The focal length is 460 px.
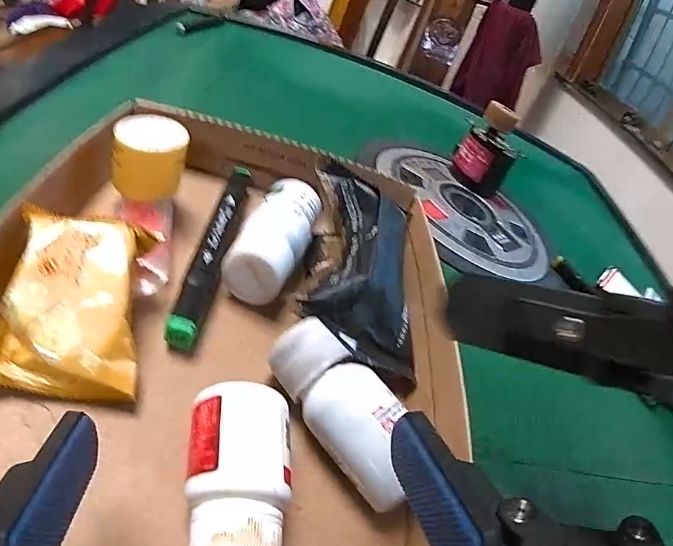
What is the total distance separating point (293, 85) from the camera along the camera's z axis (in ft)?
1.643

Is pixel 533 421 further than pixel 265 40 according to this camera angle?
No

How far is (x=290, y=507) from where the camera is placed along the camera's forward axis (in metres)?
0.154

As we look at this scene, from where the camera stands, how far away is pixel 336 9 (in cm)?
197.4

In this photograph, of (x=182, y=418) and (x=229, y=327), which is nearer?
(x=182, y=418)

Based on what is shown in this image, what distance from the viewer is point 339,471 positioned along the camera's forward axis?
17.3 centimetres

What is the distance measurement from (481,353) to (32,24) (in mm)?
1966

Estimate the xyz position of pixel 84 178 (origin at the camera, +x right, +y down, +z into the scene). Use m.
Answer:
(-0.136, -0.054, 0.218)

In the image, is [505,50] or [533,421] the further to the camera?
[505,50]

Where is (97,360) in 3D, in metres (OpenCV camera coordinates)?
(-0.084, 0.031, 0.143)

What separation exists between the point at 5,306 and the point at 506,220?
43.1 centimetres

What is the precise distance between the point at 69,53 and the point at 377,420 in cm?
44.9

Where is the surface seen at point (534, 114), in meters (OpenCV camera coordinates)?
(1.006, -0.770, 2.006)

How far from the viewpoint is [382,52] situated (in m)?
2.082

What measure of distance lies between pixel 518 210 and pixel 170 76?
1.292ft

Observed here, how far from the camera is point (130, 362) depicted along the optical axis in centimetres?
15.3

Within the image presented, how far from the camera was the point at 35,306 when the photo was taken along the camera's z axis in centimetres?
13.7

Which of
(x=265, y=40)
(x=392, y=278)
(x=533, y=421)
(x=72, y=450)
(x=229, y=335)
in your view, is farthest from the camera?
(x=265, y=40)

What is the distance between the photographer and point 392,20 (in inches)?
77.64

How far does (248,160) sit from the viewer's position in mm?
287

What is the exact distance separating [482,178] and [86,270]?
389mm

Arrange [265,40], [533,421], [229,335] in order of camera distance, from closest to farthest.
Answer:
[229,335] → [533,421] → [265,40]

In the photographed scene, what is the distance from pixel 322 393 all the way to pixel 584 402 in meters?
0.224
